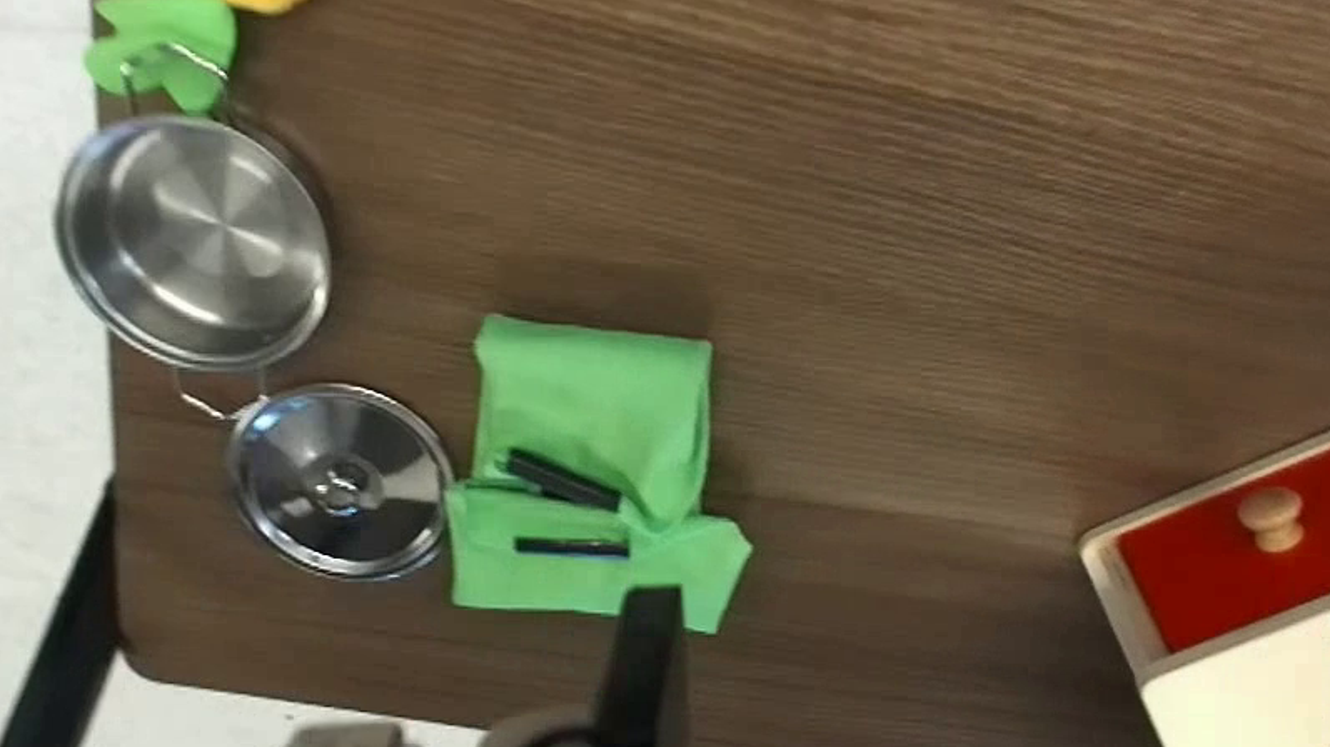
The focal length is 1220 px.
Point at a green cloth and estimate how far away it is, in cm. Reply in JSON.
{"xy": [594, 396], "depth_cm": 50.5}
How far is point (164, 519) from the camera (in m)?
0.56
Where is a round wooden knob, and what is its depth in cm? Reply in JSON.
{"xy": [1270, 509], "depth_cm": 50.8}
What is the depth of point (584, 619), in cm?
58.1
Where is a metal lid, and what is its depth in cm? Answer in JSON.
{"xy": [336, 454], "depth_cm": 53.7}
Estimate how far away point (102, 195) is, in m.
0.46
